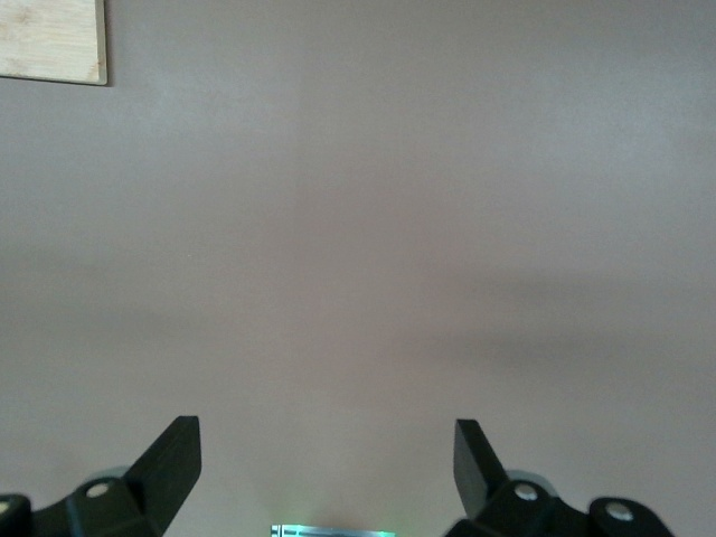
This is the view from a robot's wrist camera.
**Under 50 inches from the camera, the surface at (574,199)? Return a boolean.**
true

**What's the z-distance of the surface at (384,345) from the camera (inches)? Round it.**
I'd say 23 inches.

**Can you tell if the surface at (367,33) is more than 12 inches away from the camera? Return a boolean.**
true

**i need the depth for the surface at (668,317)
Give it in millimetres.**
Roughly 583 millimetres.

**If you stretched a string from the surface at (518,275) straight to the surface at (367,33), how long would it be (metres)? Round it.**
It comes to 0.36 metres.

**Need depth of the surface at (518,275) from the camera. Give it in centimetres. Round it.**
Roughly 57 centimetres from the viewpoint.

